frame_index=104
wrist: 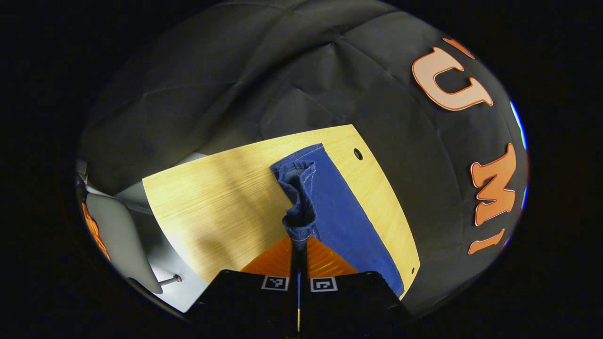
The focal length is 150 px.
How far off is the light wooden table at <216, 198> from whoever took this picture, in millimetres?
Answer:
226 millimeters, roughly.
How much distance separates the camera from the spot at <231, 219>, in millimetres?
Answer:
About 224 millimeters.
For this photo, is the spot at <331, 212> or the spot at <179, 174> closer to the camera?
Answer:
The spot at <179, 174> is closer to the camera.
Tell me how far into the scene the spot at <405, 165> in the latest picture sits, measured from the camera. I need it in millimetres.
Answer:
The spot at <405, 165> in the latest picture sits about 606 millimeters away.
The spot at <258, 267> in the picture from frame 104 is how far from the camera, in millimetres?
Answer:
I'd estimate 79 millimeters.
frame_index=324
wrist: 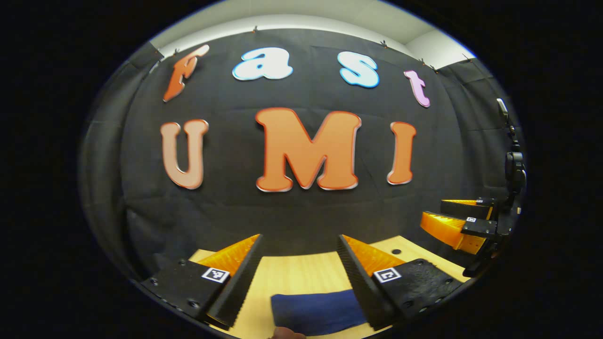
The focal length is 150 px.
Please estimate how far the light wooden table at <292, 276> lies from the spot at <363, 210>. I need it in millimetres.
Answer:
Around 403 millimeters.
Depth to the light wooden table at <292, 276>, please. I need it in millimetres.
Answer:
The light wooden table at <292, 276> sits about 425 millimeters away.
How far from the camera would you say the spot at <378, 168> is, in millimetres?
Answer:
Close to 537 millimeters.
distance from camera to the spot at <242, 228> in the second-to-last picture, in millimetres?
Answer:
Approximately 229 millimeters.
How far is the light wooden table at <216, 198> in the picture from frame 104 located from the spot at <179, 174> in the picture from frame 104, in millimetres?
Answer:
About 86 millimeters apart.
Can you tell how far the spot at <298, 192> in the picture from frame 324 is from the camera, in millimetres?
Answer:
Around 506 millimeters.
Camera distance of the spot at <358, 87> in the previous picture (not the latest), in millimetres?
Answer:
The spot at <358, 87> in the previous picture (not the latest) sits about 546 millimeters away.
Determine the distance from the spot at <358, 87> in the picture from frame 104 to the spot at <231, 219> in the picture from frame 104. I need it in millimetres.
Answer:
Approximately 723 millimeters.
